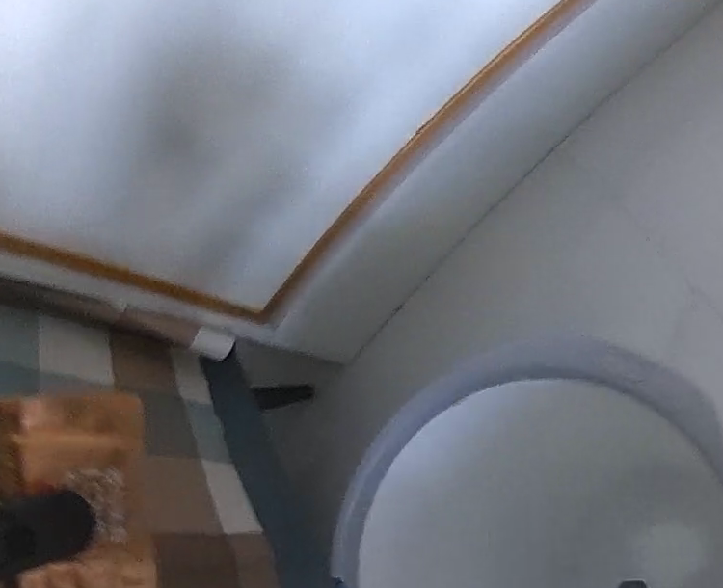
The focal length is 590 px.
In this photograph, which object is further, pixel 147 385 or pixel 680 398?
pixel 147 385

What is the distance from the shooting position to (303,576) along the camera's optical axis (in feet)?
1.283

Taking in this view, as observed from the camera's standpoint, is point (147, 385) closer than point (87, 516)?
No

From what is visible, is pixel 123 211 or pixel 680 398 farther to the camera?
pixel 123 211

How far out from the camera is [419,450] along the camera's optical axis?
0.275 m

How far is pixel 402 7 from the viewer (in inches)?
15.12

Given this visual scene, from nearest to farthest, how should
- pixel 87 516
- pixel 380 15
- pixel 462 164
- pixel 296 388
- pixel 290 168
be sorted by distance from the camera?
pixel 87 516 → pixel 380 15 → pixel 290 168 → pixel 462 164 → pixel 296 388

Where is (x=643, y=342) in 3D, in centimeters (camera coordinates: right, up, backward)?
(21.4, -3.1, -41.7)

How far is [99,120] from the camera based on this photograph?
35.4 cm

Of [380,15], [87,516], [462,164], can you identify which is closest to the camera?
[87,516]

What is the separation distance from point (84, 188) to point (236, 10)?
152 millimetres

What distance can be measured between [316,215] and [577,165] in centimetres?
23.3

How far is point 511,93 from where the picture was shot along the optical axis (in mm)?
464

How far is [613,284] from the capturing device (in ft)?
1.472

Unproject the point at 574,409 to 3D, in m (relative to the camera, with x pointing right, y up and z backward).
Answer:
(0.089, -0.047, -0.234)

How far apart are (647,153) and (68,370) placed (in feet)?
1.607

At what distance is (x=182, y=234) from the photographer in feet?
1.458

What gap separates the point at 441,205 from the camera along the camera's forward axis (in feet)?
1.716

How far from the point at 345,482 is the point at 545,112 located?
40.5cm

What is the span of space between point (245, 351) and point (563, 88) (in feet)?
1.261

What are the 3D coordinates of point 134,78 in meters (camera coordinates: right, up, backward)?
(-0.148, 0.143, -0.346)

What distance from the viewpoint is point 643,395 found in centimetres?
20.2

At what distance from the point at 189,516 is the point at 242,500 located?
0.176 feet
